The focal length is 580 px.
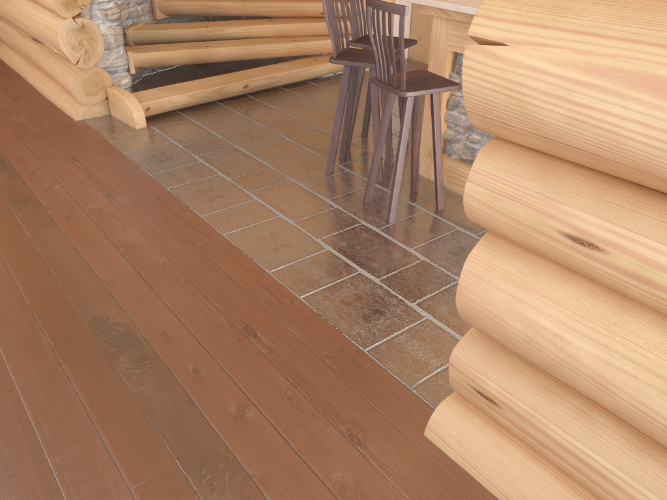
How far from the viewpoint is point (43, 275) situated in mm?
3178

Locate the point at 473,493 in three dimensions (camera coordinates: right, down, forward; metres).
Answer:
(0.50, 0.87, 2.06)

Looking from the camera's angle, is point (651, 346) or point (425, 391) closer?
point (651, 346)

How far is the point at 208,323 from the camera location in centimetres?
285

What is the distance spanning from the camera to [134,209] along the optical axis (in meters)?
3.85

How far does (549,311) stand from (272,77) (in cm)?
490

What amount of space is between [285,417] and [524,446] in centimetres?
92

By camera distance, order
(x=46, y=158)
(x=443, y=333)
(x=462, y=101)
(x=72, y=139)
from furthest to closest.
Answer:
(x=72, y=139) → (x=46, y=158) → (x=462, y=101) → (x=443, y=333)

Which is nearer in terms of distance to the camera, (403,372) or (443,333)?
(403,372)

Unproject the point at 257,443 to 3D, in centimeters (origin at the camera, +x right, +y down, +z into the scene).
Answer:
(-29, 75, 224)

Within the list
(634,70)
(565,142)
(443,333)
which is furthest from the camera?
(443,333)

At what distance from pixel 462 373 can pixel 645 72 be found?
121 cm

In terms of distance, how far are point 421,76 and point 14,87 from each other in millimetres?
4750

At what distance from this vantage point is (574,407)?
1832 mm

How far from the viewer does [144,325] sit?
2825mm

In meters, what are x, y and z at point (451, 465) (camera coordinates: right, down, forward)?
(0.44, 0.81, 2.16)

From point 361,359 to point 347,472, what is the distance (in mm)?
617

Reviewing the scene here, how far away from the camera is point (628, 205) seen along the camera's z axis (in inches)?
58.3

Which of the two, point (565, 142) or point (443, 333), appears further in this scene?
point (443, 333)

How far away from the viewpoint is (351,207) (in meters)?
3.93

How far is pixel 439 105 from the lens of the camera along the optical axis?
3.54 meters

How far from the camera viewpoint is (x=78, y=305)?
2958 millimetres

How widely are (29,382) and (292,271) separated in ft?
4.56
